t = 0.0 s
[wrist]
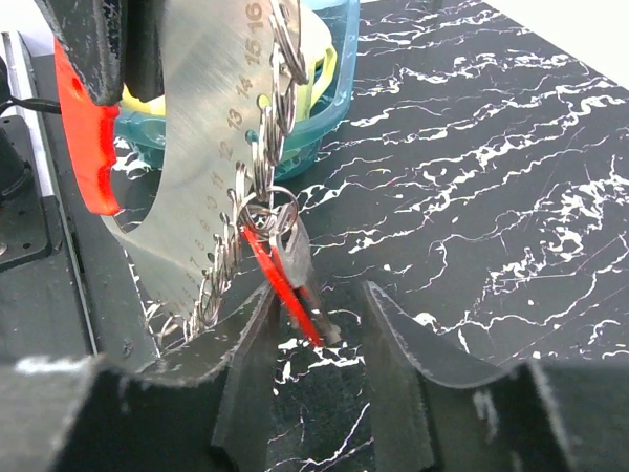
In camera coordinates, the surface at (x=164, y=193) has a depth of 5.2 inches.
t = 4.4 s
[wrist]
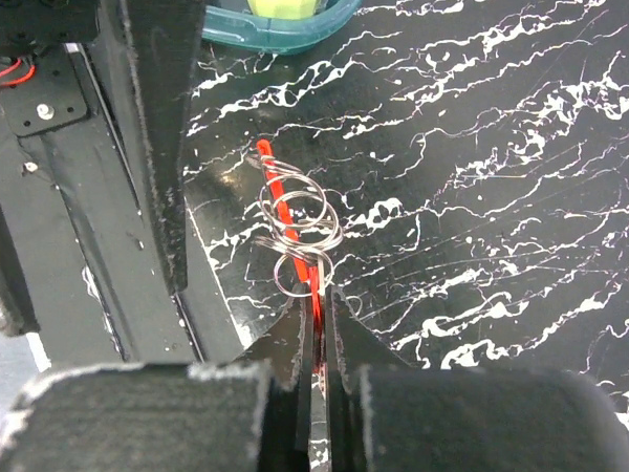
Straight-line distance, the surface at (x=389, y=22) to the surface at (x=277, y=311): 13.4 inches.
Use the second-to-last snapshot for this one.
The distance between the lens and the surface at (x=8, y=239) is 13.4 inches.
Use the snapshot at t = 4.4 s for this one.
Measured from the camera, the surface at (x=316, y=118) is 17.0 inches away.
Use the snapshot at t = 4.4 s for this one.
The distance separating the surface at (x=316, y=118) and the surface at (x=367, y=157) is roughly 2.6 inches.
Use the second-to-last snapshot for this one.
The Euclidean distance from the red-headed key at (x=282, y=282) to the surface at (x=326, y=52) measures 13.6 inches.
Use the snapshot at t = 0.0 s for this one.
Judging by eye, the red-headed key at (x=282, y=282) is 4.7 inches from the camera.
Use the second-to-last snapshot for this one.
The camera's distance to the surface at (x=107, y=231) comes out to 14.5 inches.
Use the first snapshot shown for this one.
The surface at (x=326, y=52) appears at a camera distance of 15.9 inches.
